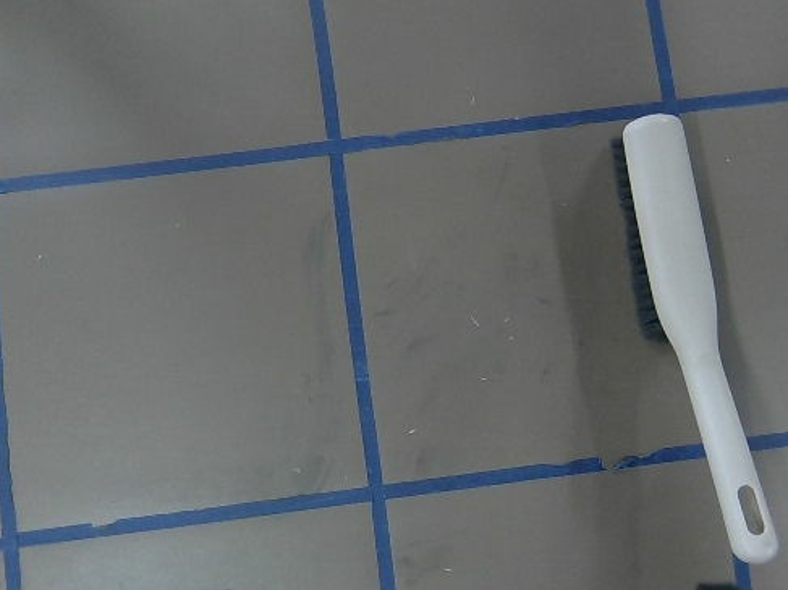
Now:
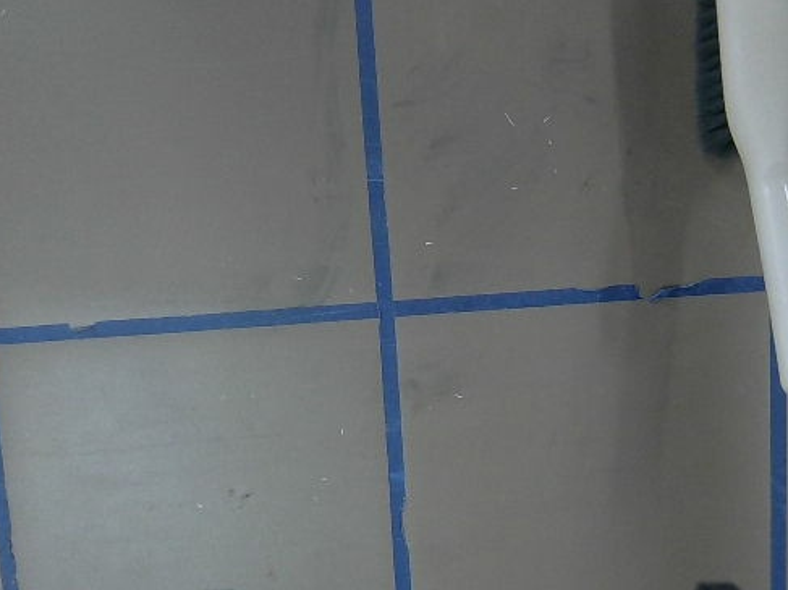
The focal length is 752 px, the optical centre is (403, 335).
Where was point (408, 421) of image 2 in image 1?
out of view
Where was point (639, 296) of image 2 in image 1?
[603, 468]
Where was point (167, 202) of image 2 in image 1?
[180, 409]
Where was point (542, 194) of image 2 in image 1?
[509, 383]
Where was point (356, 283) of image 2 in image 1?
[349, 471]
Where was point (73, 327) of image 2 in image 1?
[96, 526]
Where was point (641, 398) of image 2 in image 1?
[615, 561]
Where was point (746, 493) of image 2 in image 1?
out of view
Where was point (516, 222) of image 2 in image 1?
[488, 408]
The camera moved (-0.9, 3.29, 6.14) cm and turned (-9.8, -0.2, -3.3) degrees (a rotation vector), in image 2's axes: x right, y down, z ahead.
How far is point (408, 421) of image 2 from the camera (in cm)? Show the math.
Match in image 1: out of view, so can't triangulate
Depth ≈ 46.0 cm
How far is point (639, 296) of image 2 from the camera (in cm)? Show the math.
Match in image 1: (603, 468)
Lens distortion: small
Corrected for the turn = (603, 468) rotated by (9.8, 0.2, 3.3) degrees = (598, 349)
Disparity in y = 349 - 296 = 53 px
Pixels from centre = 349 - 335 = 14 px
Depth = (focal length × move down - pixels from centre × move ahead) / disparity = (752 × 3.29 - 14 × 6.14) / 53 = (2474.08 - 85.96) / 53 = 2388.12 / 53 = 45.1 cm
